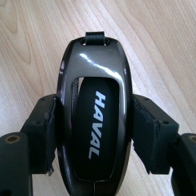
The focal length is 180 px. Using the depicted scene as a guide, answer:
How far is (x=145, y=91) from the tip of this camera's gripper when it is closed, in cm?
9.1

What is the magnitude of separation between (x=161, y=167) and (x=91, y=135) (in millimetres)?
31

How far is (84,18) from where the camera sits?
19.2 cm

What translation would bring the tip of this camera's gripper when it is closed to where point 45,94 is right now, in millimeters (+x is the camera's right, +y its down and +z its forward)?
(-52, -10, 71)

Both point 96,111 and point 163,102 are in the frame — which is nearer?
point 96,111

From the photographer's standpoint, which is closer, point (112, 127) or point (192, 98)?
point (112, 127)

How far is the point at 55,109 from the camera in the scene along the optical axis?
0.09 m

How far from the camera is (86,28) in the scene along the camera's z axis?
0.628 ft

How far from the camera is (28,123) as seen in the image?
0.217ft

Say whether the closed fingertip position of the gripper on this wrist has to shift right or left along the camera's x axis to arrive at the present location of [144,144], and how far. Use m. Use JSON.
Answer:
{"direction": "right", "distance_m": 0.024}

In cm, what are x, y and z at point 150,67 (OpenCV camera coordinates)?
(5.3, -3.1, 18.9)

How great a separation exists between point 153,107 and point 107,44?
1.45 inches

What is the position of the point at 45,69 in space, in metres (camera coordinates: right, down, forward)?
(-0.057, -0.030, 0.186)

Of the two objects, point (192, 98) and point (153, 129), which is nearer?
point (153, 129)

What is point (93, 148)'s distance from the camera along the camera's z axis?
0.08 metres

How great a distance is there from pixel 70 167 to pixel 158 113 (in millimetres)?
46

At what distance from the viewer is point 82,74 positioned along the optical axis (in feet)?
0.27

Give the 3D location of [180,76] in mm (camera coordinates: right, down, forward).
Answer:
(83, -22, 189)

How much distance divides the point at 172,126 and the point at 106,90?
3.1 cm

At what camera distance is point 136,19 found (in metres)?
0.19

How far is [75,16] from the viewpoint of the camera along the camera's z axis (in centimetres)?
19.2

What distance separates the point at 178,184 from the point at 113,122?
33 millimetres

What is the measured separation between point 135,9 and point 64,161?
0.581 ft

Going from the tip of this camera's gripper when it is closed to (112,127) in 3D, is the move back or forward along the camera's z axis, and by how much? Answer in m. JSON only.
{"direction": "back", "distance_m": 0.031}

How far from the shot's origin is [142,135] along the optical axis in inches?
3.15
